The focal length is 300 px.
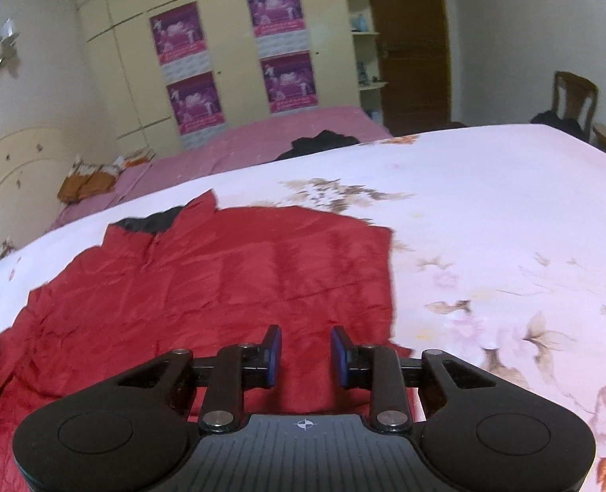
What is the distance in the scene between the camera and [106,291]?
0.297 m

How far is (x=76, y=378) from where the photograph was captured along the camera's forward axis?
206 millimetres

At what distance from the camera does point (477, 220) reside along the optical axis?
1.093 ft

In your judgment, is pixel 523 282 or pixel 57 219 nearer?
pixel 523 282

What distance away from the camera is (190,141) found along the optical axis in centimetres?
227.5

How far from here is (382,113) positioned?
2.744 m

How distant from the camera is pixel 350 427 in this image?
0.185 feet

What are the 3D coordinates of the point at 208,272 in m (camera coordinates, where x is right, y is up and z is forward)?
(-0.098, -0.026, 0.296)

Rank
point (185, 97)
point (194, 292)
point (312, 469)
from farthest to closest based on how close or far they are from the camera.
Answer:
point (185, 97) → point (194, 292) → point (312, 469)

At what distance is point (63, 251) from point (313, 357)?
21.75 inches

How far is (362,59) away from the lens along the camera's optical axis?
2381 mm

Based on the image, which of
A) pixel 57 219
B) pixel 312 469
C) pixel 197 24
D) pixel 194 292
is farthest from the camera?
pixel 197 24

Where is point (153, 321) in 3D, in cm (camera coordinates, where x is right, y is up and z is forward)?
(-14.6, -7.1, 25.6)

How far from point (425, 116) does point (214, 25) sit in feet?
7.427

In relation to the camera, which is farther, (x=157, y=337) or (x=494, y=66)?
(x=494, y=66)

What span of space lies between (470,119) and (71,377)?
137.82 inches

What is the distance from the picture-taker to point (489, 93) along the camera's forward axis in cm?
215.1

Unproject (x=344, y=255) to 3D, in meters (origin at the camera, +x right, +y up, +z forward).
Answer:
(0.040, -0.009, 0.283)

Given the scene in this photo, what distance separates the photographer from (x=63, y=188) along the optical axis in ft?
4.505

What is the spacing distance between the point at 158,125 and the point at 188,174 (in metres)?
1.113

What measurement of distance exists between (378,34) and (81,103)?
8.585ft

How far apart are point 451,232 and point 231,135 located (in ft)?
5.619

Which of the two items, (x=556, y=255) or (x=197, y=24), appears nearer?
(x=556, y=255)
